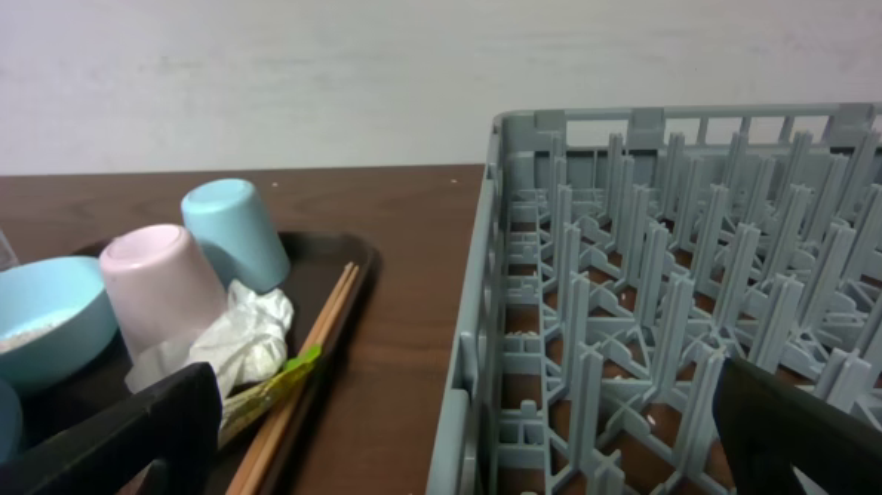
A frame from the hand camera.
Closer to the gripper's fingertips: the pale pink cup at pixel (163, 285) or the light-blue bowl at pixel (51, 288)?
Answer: The pale pink cup.
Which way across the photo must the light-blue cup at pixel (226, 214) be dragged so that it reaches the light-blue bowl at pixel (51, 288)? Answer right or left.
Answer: Left.
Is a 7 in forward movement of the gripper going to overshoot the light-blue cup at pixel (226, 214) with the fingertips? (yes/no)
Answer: No.
